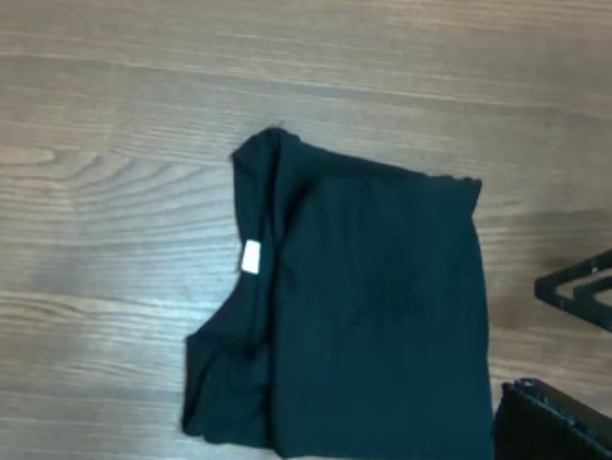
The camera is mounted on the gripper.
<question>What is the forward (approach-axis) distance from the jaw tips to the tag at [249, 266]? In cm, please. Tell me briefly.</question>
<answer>36.0 centimeters or so.</answer>
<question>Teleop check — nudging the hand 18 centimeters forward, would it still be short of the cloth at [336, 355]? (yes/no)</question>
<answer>Yes.</answer>
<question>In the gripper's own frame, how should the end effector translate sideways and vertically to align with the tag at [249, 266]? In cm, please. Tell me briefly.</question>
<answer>You'd move 2.7 centimeters right and 21.4 centimeters down.</answer>
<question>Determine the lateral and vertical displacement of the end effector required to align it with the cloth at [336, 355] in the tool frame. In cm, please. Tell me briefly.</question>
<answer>Go 9.6 centimeters right and 26.5 centimeters down.</answer>
